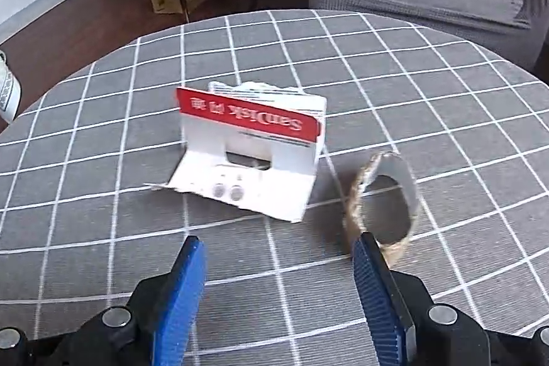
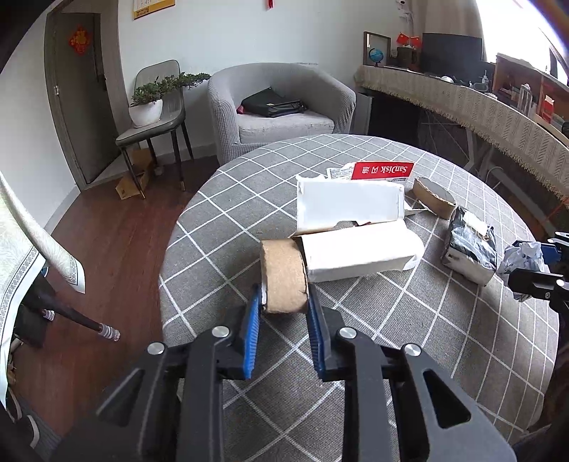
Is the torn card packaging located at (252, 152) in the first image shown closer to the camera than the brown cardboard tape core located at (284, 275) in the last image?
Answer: nope
